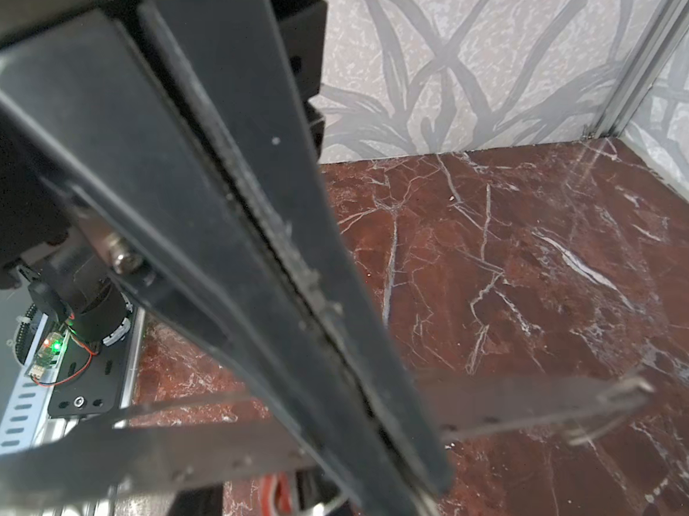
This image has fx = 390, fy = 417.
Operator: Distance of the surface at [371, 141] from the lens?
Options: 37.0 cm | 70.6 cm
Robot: 70.6 cm
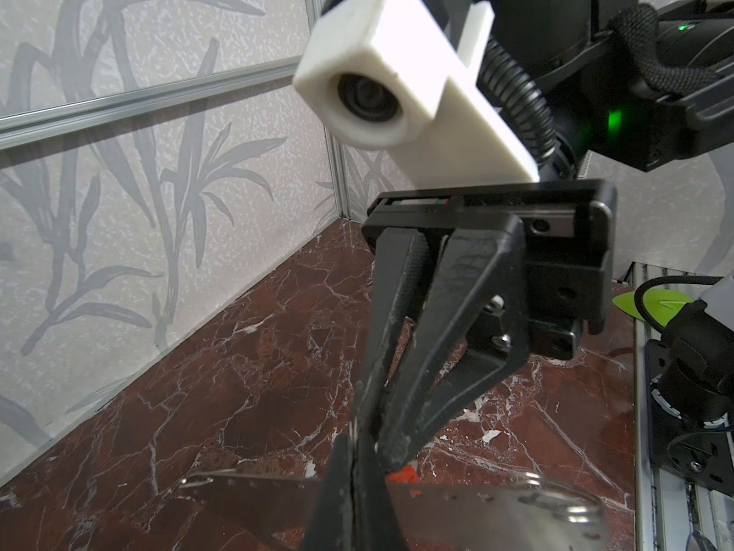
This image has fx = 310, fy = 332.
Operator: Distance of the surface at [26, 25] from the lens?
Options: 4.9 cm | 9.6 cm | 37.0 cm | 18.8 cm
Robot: 37.0 cm
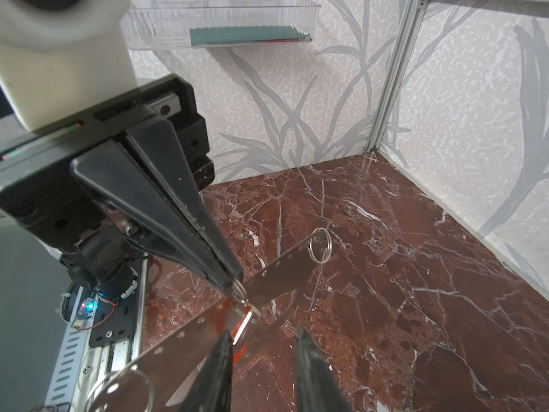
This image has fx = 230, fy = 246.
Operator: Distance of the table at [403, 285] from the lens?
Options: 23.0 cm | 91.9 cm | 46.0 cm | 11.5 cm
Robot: 46.0 cm
